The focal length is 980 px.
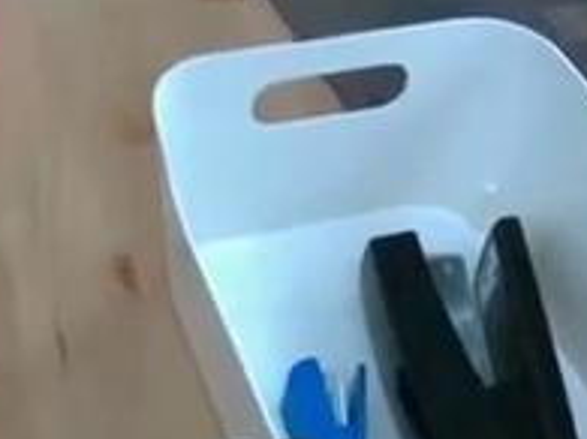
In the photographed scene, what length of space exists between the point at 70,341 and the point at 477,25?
0.174 meters

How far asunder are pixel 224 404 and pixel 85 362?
55mm

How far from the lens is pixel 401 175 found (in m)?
0.378

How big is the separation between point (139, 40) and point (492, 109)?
0.572 feet

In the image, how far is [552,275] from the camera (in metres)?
0.351

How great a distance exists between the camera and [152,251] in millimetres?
363

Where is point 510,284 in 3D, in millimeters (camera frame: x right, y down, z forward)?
(70, 22, 329)

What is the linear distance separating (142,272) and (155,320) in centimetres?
2.3

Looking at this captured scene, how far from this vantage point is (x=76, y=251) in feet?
1.180

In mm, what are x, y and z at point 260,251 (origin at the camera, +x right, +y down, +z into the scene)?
(-13, 12, 367)

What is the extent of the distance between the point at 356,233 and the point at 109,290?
97 mm

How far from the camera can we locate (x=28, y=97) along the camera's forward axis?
418 millimetres

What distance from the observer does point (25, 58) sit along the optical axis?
43.6 centimetres

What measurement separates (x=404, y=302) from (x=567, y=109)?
8.4cm

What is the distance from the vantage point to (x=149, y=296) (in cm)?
34.9

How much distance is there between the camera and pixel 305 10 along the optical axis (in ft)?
1.490

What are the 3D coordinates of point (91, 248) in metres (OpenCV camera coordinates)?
(-0.076, 0.011, 0.361)

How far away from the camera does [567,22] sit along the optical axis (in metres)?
0.396
